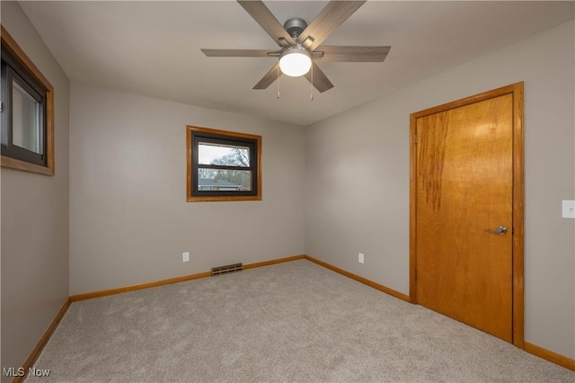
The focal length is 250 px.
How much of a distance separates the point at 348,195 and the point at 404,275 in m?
1.27

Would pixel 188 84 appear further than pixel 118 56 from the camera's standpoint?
Yes

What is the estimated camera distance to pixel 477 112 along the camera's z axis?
7.20 feet

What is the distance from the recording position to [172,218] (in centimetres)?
329

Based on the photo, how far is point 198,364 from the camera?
1751 mm

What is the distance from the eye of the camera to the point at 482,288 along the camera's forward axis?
85.5 inches

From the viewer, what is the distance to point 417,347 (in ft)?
6.35

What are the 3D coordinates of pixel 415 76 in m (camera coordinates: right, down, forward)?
(1.32, -1.18, 2.54)

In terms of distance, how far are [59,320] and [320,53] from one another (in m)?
3.22

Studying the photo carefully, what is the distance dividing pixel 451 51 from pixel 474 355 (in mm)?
2422

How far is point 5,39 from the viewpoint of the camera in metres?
1.47

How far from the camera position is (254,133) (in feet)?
13.0

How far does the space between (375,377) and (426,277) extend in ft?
4.44

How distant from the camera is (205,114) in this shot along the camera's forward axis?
3.52 m

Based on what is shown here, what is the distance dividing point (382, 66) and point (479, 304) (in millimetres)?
2332

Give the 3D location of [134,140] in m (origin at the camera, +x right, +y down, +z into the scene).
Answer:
(-1.89, -0.63, 3.04)

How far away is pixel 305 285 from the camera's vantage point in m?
3.21

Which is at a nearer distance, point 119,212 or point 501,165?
point 501,165

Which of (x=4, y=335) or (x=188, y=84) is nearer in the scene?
(x=4, y=335)

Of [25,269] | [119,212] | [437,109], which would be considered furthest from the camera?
[119,212]

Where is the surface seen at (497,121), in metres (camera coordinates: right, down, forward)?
(1.76, -0.58, 2.07)

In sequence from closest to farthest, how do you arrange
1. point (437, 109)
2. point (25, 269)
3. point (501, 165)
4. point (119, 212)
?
point (25, 269), point (501, 165), point (437, 109), point (119, 212)

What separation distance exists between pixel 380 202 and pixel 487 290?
1317mm
